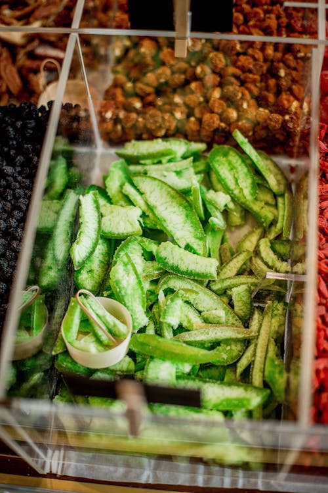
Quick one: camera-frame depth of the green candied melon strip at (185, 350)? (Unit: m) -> Somewhere near 0.717 m.
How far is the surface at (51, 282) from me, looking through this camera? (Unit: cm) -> It's about 76.2 cm away.
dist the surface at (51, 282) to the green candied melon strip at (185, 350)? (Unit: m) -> Looks like 0.153 m.
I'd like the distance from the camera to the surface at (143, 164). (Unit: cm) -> Depth: 90.5 cm.
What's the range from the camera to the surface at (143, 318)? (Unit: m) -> Around 0.758 m.
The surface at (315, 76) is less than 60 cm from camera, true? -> no
